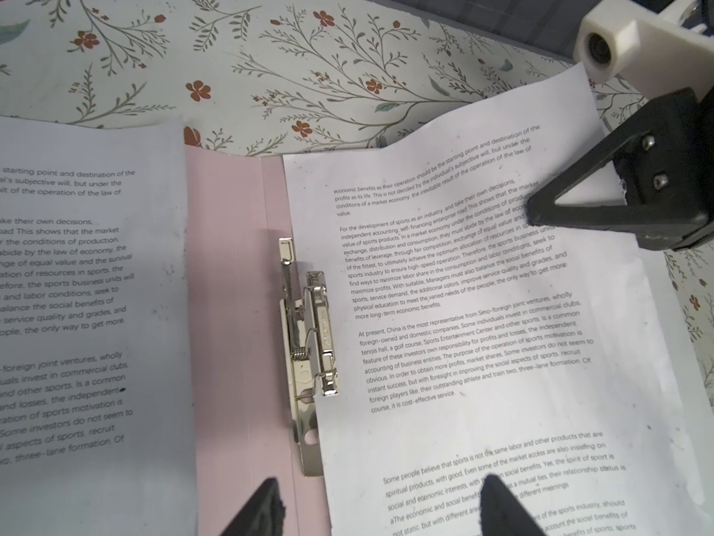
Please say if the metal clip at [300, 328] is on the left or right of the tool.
left
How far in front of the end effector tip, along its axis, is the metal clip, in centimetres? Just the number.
11.4
